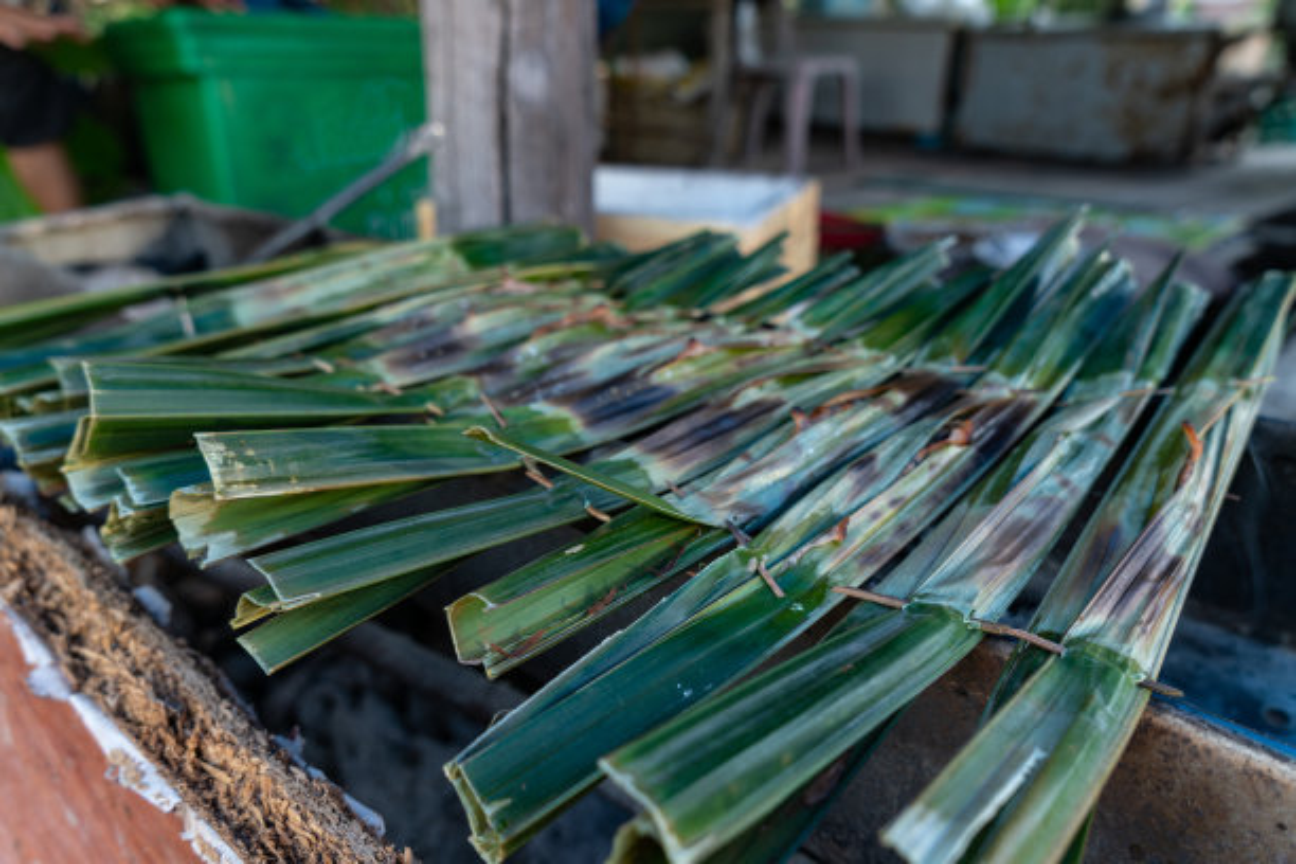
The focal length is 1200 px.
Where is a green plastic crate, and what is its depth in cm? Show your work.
Pixel: (276, 111)
Endpoints: (115, 60), (424, 162)
Apparent size = sqrt((424 - 115)^2 + (162 - 60)^2) = 325 px
Actual size ≈ 52.0 cm
Distance from the camera = focal length * actual size / apparent size = 1200 * 52.0 / 325 = 192.0 cm
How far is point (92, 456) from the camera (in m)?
0.903
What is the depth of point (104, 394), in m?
0.891
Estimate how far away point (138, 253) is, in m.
1.630
